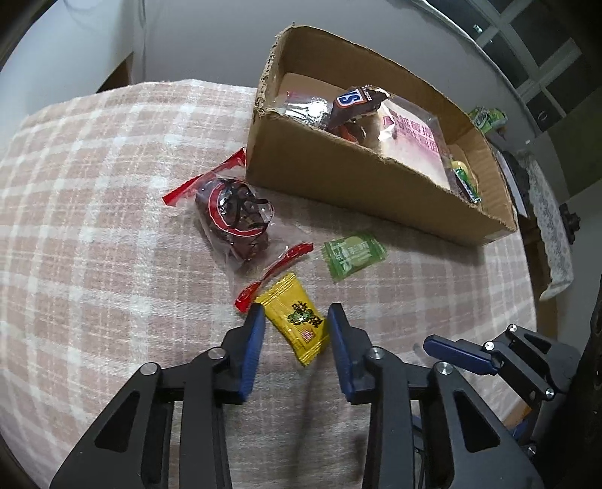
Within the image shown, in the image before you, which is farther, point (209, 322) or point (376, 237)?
point (376, 237)

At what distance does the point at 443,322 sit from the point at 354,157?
0.160m

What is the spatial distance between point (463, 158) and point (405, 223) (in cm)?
17.5

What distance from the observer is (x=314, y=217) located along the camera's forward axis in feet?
0.508

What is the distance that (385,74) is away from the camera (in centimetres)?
18.4

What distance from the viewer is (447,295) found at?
0.176 meters

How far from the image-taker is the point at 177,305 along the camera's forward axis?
0.370 ft

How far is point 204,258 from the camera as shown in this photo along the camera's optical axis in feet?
0.411

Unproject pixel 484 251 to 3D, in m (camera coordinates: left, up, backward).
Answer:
(-0.236, -0.001, -0.220)

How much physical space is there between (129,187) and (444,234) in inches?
9.97

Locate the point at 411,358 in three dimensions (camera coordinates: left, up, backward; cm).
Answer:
(-8.7, -8.2, -14.6)

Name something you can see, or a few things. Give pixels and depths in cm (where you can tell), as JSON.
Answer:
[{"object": "pink-printed pack", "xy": [410, 138], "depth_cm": 16.2}, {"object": "pink plaid tablecloth", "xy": [94, 225]}, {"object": "green carton", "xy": [485, 116]}, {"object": "yellow candy", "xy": [292, 316], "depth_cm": 12.6}, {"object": "green candy", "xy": [354, 253], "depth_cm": 15.1}, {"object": "cardboard box", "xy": [339, 176], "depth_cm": 12.4}]

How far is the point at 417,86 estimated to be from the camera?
190 mm

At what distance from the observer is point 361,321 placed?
14.3 cm

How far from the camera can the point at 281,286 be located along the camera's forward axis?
13.1cm

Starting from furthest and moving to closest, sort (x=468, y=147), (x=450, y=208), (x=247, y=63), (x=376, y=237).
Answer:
(x=247, y=63) > (x=468, y=147) > (x=376, y=237) > (x=450, y=208)

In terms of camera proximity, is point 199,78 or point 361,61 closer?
point 361,61

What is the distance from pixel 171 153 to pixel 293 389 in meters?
0.172
